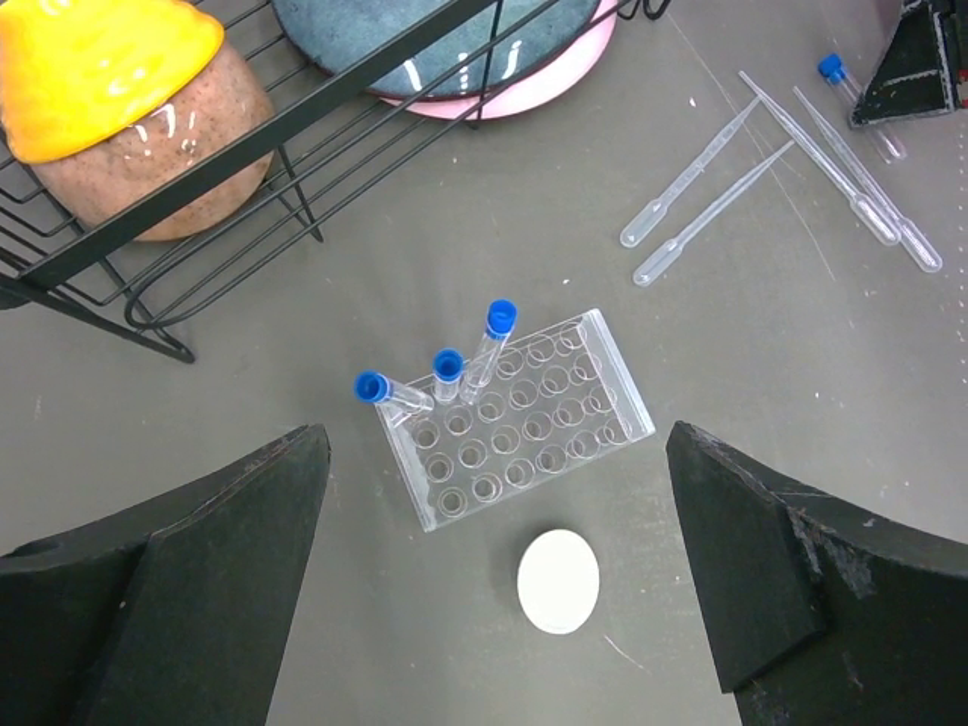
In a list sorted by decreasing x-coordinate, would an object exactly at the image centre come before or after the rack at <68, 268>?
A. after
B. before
B
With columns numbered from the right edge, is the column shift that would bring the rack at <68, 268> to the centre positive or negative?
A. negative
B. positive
A
